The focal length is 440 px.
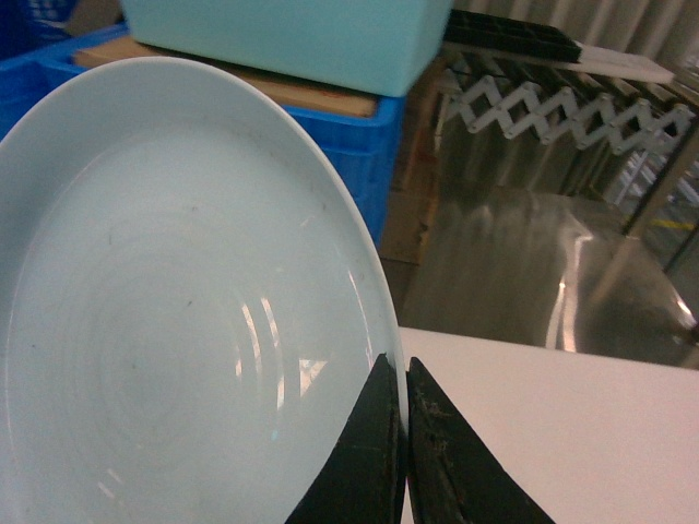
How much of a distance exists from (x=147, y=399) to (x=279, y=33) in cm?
37.6

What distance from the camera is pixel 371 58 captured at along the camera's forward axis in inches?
15.64

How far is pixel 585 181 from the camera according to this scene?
1.696 m

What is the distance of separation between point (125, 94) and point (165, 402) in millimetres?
91

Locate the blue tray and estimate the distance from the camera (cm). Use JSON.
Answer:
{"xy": [366, 162], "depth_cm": 38.6}

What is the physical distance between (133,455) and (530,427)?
1.234ft

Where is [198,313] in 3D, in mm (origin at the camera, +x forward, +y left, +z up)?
(129, 46, -12)

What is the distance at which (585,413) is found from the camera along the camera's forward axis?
42.9 cm

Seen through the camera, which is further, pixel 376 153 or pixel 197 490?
pixel 376 153

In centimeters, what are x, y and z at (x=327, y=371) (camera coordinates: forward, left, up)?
(11.2, 0.7, -2.5)

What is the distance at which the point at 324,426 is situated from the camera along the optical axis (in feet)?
0.361

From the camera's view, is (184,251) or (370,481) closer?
(370,481)

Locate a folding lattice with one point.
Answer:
[567, 109]

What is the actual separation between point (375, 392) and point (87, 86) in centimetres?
11.7

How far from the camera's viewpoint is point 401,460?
9.0cm

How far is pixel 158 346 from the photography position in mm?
132

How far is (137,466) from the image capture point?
13.1cm

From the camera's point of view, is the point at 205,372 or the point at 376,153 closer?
the point at 205,372

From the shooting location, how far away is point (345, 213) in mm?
99
